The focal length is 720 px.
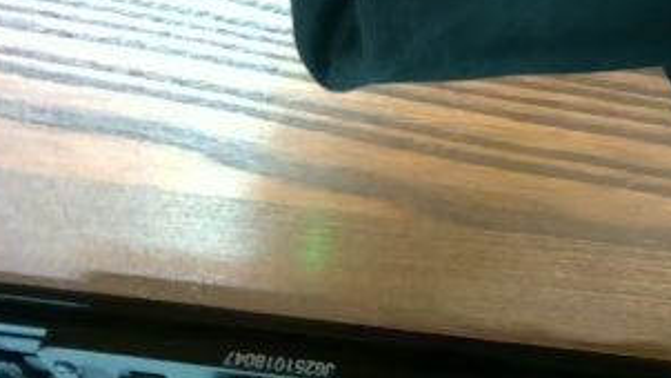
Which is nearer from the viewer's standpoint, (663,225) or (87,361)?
(663,225)

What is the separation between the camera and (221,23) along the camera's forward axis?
7.55 inches

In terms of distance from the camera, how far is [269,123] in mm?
219

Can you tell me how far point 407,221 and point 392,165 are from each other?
0.094ft

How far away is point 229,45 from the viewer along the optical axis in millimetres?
197

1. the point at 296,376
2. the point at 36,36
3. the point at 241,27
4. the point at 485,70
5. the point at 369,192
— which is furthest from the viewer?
the point at 296,376

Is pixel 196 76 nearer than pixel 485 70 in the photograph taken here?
No

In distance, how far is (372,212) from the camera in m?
0.245

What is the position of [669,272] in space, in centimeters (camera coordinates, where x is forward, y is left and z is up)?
(23.6, -11.6, -3.0)

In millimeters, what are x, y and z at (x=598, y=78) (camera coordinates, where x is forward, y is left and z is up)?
(177, -67, 28)

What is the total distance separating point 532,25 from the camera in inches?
4.92

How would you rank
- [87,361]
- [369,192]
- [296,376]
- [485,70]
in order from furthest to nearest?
[87,361]
[296,376]
[369,192]
[485,70]

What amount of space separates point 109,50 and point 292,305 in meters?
0.138

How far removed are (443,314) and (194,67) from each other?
14.4 cm

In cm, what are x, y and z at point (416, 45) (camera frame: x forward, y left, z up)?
(13.1, -1.5, 2.6)

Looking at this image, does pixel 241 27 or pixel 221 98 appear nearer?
pixel 241 27

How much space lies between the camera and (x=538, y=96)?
186 millimetres

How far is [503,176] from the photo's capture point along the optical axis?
0.706 feet

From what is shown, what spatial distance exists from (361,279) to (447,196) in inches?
2.61

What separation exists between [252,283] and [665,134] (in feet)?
0.576

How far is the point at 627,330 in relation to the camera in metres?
0.274

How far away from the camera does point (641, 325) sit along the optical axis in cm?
26.9

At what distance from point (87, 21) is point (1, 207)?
0.115 meters
